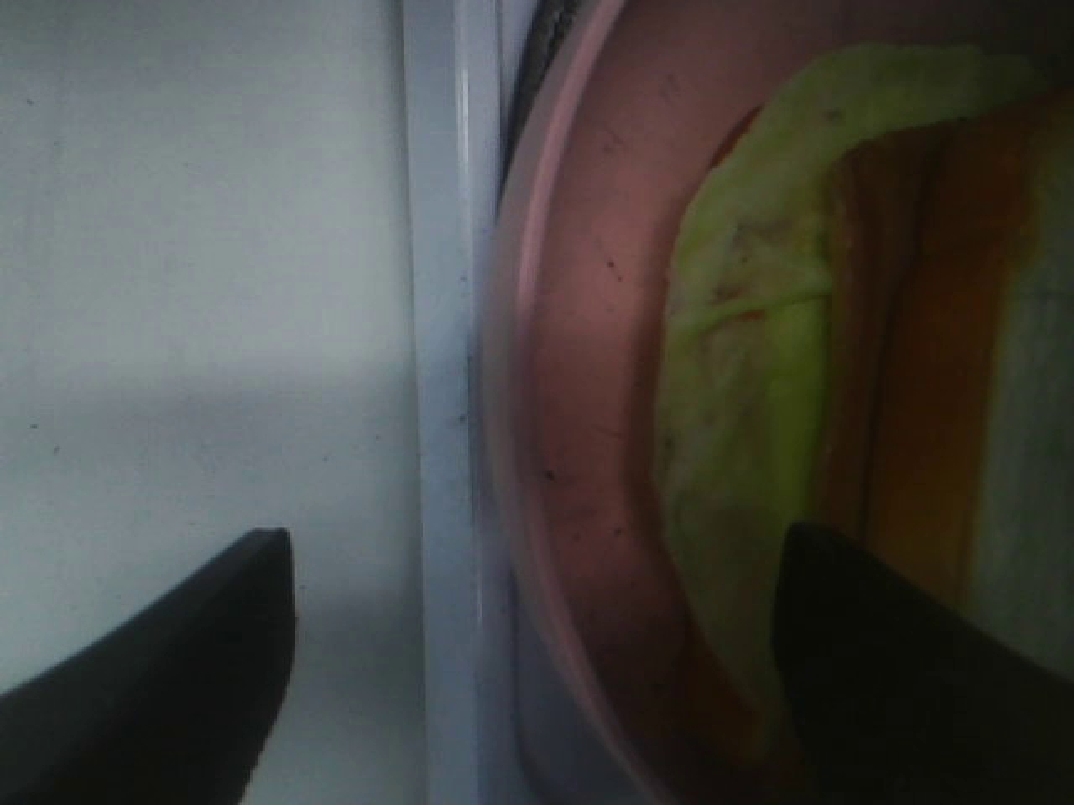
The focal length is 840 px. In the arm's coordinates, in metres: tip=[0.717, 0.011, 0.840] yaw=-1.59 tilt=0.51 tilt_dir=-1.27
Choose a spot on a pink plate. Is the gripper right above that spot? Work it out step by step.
Pink plate: pixel (650, 83)
Where the gripper would land: (350, 431)
Gap right in the image ≈ 0.044 m
Gap up in the image ≈ 0.075 m
Image right, in the arm's axes = (cos(yaw), sin(yaw)) = (cos(-1.59), sin(-1.59)) = (-0.019, -1.000)
Image up, in the arm's axes = (-sin(yaw), cos(yaw)) = (1.000, -0.019)
Move = gap right · image right + gap up · image up = 0.044 · (-0.019, -1.000) + 0.075 · (1.000, -0.019) = (0.074, -0.045) m
Target = tip + move = (0.717, 0.011) + (0.074, -0.045) = (0.791, -0.034) m
Length of the move = √(0.074² + (-0.045)²) = 0.087 m
Lined up (within 0.02 m)? 0.087 ≥ 0.02, so no
